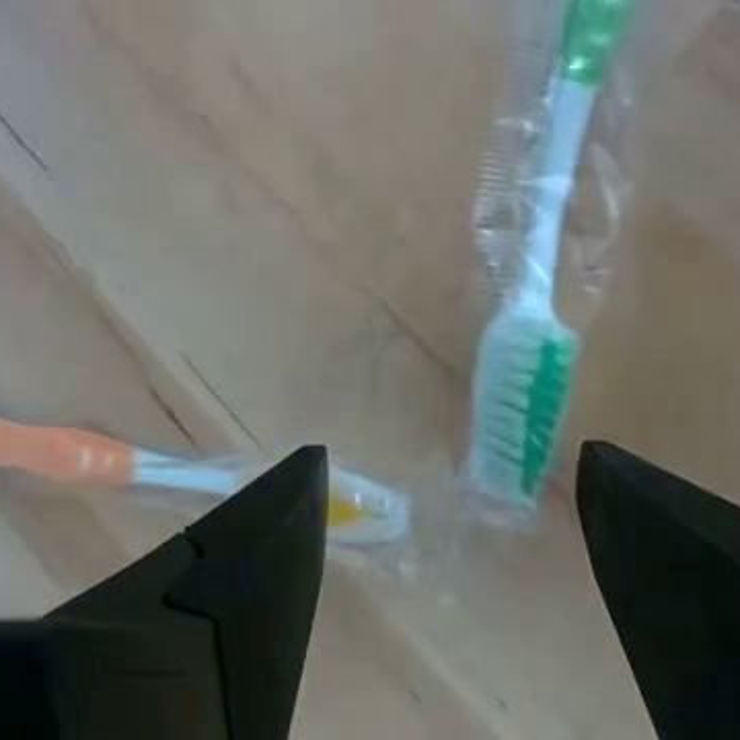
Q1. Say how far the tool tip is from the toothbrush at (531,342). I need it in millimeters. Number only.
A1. 25

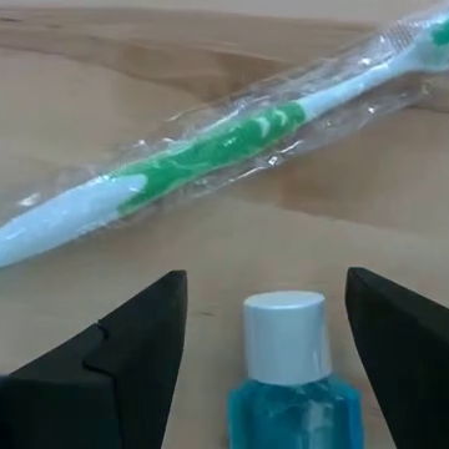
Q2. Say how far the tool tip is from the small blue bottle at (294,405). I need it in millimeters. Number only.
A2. 29

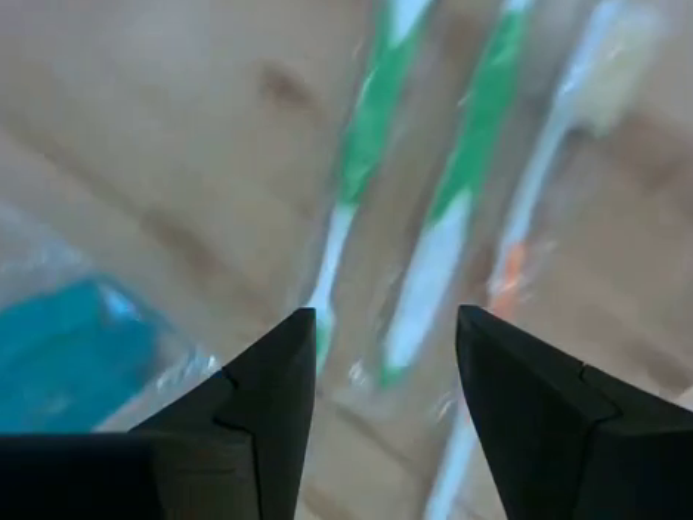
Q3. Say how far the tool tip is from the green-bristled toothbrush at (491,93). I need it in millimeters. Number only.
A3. 77

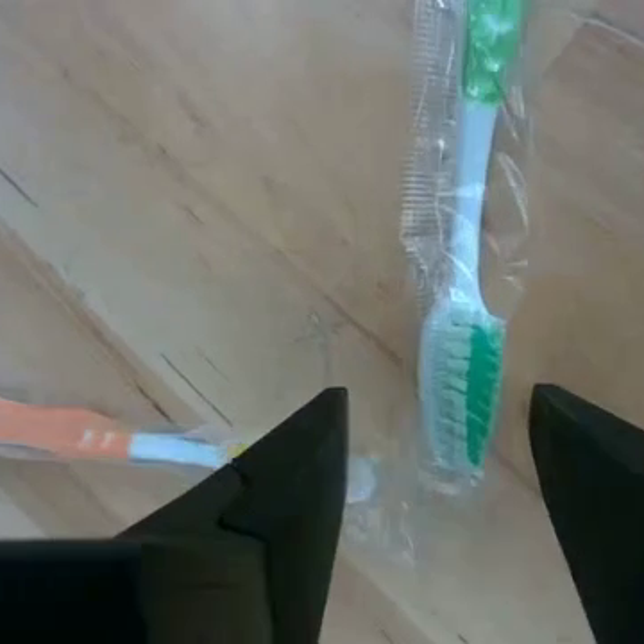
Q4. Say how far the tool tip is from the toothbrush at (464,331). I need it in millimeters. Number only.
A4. 16

